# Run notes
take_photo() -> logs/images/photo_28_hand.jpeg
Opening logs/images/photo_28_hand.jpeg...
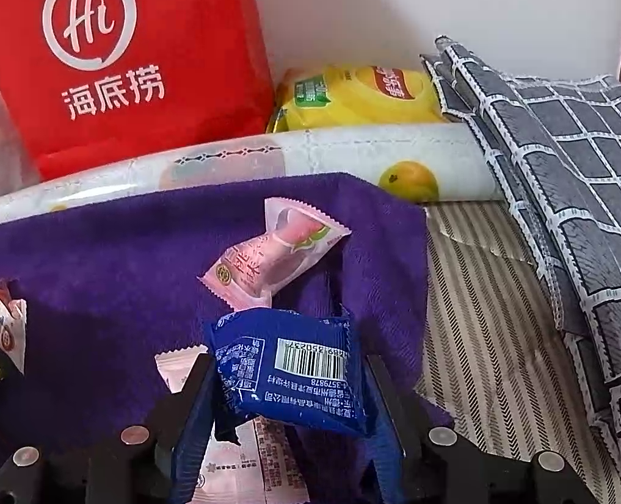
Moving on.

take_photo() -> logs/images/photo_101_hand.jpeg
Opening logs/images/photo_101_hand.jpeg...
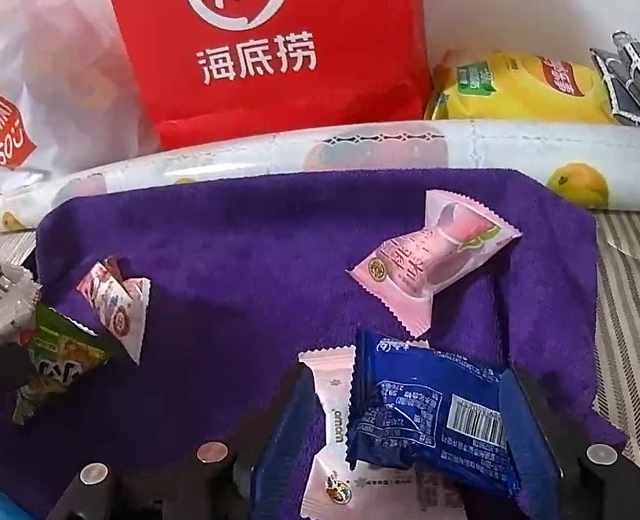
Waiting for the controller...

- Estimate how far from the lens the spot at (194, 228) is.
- ~0.261 m
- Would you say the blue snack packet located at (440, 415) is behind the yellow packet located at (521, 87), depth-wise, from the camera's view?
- nope
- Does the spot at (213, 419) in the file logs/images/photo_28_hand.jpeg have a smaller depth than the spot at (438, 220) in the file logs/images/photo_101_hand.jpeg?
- yep
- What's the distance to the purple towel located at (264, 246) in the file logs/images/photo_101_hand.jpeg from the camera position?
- ~0.241 m
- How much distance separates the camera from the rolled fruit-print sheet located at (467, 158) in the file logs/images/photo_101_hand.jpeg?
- ~0.214 m
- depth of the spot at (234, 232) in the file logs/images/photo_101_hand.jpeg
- ~0.252 m
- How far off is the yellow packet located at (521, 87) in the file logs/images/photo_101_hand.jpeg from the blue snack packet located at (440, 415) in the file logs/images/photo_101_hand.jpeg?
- ~0.242 m
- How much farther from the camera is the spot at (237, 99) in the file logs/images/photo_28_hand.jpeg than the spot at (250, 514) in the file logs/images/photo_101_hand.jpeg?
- 0.183 m
